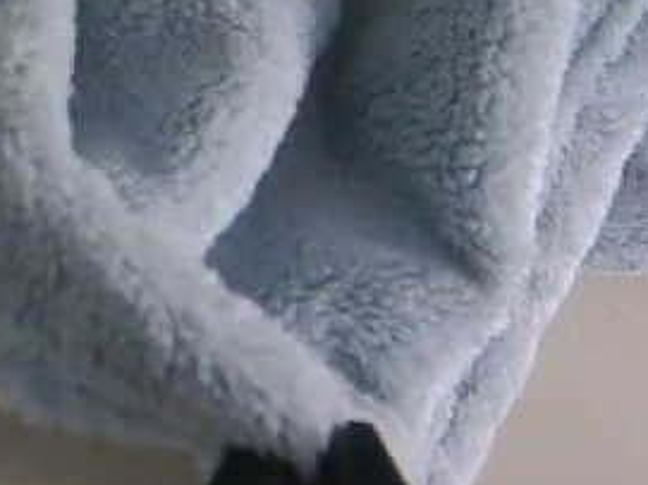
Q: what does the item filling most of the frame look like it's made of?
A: Soft, fluffy plush fabric
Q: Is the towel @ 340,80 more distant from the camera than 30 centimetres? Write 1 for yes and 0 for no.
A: 0
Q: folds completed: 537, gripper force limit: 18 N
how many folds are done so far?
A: 537 folds
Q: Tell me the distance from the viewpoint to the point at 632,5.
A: 19.9 centimetres.
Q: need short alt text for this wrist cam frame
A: Close-up of fluffy pale blue-grey fabric in loose folds, with dark gripper tips at the bottom edge.
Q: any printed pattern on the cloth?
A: No, it's a plain colour with no print.
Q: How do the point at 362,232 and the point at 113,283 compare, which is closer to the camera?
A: The point at 113,283 is in front.
